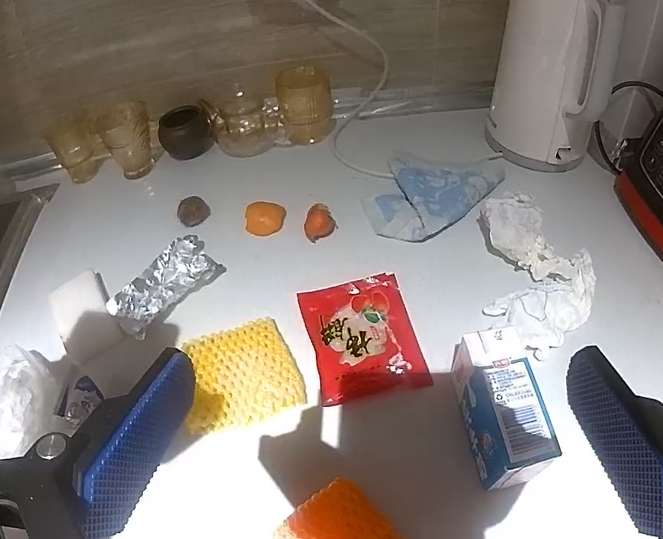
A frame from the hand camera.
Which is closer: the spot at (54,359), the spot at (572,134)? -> the spot at (54,359)
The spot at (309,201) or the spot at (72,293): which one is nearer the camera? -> the spot at (72,293)
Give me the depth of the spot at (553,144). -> 49.5 cm
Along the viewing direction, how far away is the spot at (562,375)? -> 34.4 cm
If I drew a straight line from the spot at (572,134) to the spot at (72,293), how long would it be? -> 60.9 cm
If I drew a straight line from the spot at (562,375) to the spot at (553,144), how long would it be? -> 30.1 cm
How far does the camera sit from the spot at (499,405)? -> 26.9 cm
